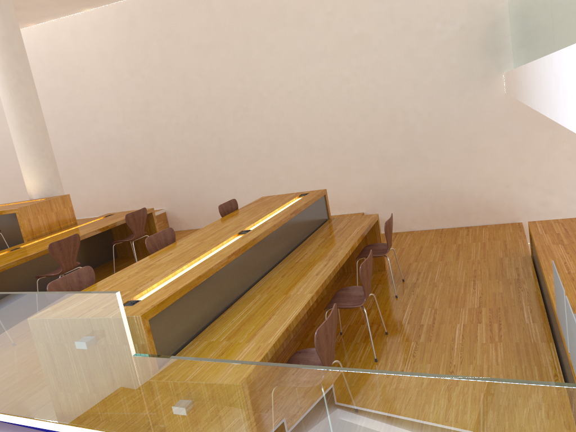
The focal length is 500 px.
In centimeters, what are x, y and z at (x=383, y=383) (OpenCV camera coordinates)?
(35, 61, 182)

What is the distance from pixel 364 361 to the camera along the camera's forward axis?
345 cm

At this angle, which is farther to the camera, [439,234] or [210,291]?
[439,234]

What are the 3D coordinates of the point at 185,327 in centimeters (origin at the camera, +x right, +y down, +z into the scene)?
(-58, 62, 279)

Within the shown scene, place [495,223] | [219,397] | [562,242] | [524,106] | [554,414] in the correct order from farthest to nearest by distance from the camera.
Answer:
[495,223] → [524,106] → [562,242] → [219,397] → [554,414]

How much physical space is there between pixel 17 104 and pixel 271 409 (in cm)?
569

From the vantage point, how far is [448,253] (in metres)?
5.36

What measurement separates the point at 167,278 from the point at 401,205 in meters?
4.13

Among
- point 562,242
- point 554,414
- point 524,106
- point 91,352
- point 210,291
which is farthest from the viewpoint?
point 524,106

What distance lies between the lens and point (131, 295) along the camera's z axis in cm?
280

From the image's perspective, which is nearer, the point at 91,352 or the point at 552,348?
the point at 91,352

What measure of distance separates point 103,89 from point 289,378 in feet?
22.7

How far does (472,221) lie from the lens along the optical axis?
20.4ft

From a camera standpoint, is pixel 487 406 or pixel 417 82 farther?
pixel 417 82

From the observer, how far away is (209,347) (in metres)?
2.68

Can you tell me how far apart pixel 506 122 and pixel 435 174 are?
3.28ft

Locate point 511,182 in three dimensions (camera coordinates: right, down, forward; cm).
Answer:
(266, -40, 596)

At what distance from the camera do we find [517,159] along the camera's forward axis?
19.3ft

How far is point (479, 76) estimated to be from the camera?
228 inches

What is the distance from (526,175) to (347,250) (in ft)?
10.1

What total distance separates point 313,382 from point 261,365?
0.75 feet

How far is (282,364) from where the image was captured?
202 cm

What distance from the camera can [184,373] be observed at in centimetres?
224
